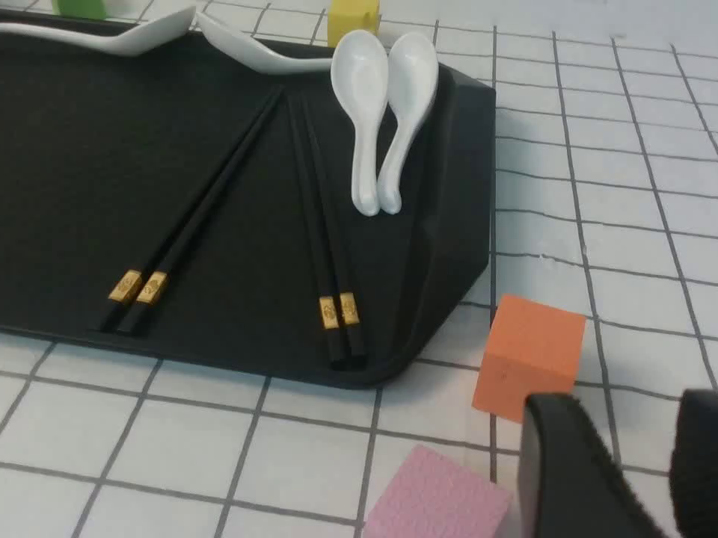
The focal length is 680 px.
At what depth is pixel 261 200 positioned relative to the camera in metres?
0.373

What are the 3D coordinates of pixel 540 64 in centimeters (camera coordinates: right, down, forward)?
(14.0, -15.8, 53.1)

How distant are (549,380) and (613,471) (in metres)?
0.180

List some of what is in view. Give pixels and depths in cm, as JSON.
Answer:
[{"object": "black tray", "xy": [10, 187], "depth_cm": 36.7}, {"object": "smooth orange cube", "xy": [529, 354], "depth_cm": 26.6}, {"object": "pink block", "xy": [437, 497], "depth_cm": 22.2}]

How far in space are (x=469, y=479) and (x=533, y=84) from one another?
36.0 centimetres

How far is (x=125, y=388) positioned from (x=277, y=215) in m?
0.127

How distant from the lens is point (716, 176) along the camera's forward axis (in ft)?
1.411

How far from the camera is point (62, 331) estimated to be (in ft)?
0.965

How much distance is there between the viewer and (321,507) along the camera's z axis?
24.9cm

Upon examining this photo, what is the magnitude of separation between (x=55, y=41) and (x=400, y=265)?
33.3 cm

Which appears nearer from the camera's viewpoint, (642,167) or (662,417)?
(662,417)

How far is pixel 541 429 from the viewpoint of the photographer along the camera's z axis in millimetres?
103

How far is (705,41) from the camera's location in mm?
569

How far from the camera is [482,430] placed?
27.9cm

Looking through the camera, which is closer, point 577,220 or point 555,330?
point 555,330

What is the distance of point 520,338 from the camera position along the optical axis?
0.891ft

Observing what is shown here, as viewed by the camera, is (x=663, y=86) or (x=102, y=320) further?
(x=663, y=86)

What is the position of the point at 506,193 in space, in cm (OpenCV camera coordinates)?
(8.7, -4.5, 40.3)
